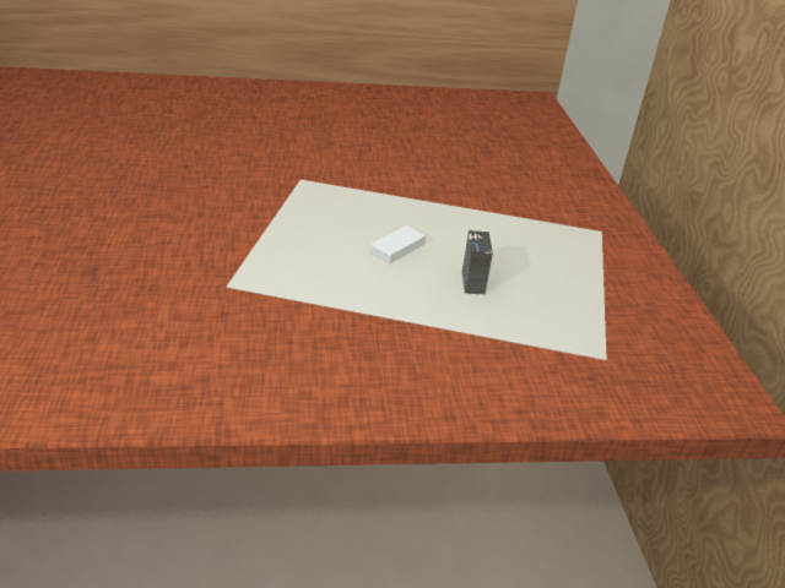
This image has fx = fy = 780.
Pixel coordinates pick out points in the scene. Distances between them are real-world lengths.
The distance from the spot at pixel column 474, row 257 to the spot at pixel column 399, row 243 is 0.11 metres.
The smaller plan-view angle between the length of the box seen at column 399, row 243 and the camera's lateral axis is 49°.
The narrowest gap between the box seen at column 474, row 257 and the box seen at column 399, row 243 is 0.06 metres.
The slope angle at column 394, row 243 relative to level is 1°.
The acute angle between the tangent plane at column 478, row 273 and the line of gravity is 0°.
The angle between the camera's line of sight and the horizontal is 35°.
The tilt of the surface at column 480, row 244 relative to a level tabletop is 1°.
